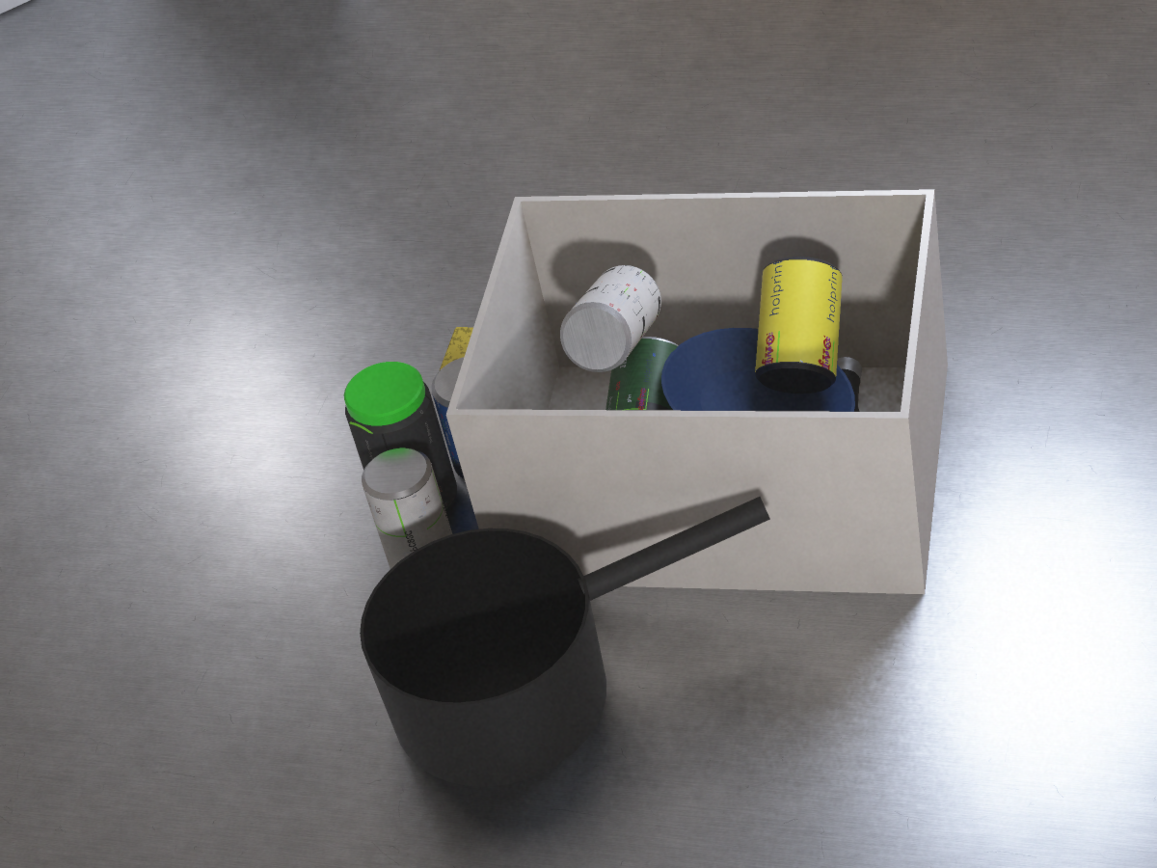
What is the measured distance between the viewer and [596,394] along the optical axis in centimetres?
227.8

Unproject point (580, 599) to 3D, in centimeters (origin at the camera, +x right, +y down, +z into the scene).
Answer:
(0.2, 14.5, 199.1)

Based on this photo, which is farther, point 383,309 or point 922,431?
point 383,309

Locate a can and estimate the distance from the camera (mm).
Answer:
[610, 318], 2011 mm

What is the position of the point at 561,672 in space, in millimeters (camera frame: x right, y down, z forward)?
(-14, 199, 1893)

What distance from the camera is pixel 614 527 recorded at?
2034 mm

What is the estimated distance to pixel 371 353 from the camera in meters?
2.387

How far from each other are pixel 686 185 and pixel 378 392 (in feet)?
1.796

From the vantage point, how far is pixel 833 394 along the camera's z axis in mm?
2097

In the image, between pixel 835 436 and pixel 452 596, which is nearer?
pixel 835 436

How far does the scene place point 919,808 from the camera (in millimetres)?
1859

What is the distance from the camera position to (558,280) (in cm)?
223.3

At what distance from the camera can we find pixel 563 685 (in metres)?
1.903

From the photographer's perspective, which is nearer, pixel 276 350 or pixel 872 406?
pixel 872 406

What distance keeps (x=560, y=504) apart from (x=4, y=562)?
0.603m

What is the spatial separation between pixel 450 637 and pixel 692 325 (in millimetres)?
410

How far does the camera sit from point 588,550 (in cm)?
206.3

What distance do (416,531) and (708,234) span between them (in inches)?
15.64
